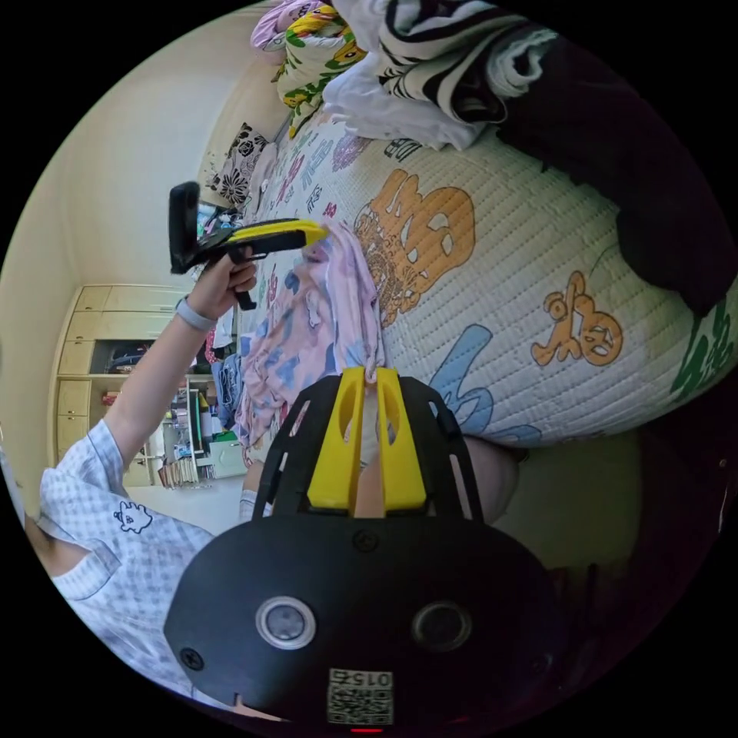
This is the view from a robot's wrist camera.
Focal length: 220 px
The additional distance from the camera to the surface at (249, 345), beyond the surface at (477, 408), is 49.0 centimetres.
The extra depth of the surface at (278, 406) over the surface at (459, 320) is 35.6 centimetres.
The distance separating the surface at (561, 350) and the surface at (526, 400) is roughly 4.4 centimetres.
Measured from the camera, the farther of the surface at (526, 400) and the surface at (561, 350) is the surface at (526, 400).
